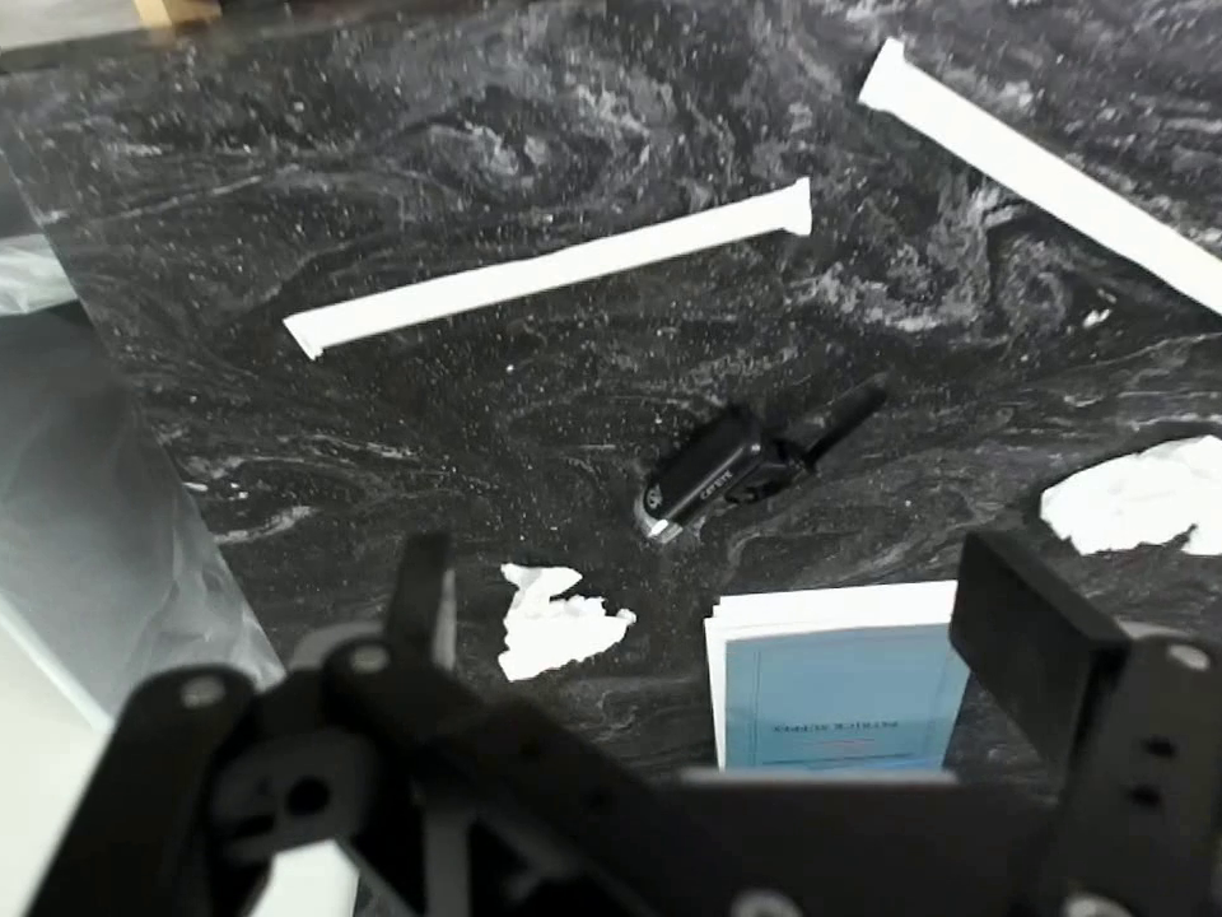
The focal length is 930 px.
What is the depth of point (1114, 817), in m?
0.081
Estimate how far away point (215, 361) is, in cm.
45.7
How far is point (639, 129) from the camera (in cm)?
37.6
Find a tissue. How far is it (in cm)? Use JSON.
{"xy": [560, 628], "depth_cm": 59.8}
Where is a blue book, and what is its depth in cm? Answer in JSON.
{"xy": [843, 696], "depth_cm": 62.3}
